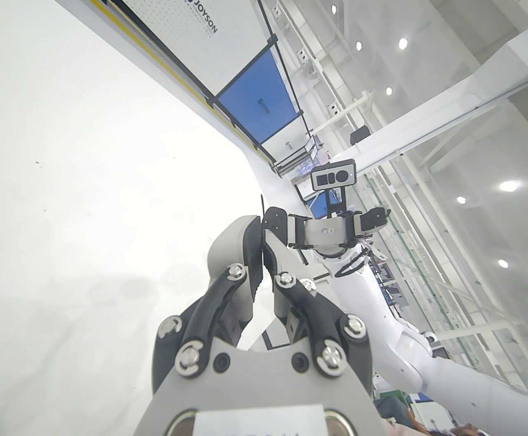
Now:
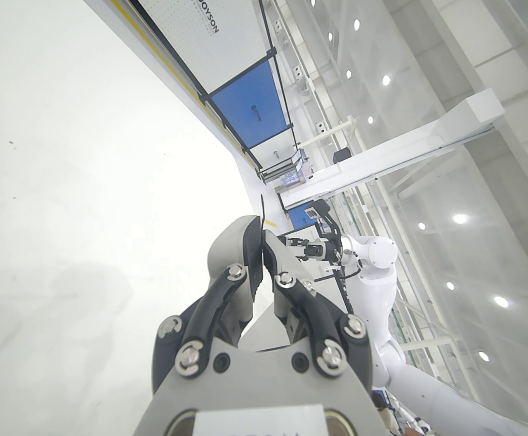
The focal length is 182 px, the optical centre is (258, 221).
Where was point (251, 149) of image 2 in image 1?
[263, 144]
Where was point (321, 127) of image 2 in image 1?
[333, 109]
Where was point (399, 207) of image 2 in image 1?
[431, 182]
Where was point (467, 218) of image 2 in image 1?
[519, 184]
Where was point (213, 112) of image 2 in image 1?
[222, 114]
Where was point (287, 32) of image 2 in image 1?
[287, 16]
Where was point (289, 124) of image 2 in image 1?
[299, 111]
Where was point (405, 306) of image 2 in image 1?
[449, 290]
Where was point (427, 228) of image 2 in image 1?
[469, 201]
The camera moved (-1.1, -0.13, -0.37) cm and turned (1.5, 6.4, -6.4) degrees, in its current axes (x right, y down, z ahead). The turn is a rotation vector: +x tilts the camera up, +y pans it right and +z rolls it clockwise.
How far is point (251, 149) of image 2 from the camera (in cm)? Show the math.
Match in image 1: (263, 144)
Lens distortion: small
With the camera's turn undone = (263, 144) rotated by (-1.5, -6.4, 6.4) degrees = (251, 149)
Disparity in x = 251 - 251 = 0 px, too small to triangulate
Depth: about 278.8 cm
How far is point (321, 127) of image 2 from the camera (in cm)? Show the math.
Match in image 1: (333, 109)
Lens distortion: small
With the camera's turn undone = (333, 109) rotated by (-1.5, -6.4, 6.4) degrees = (320, 127)
Disparity in x = 320 - 321 = -1 px, too small to triangulate
Depth: about 438.2 cm
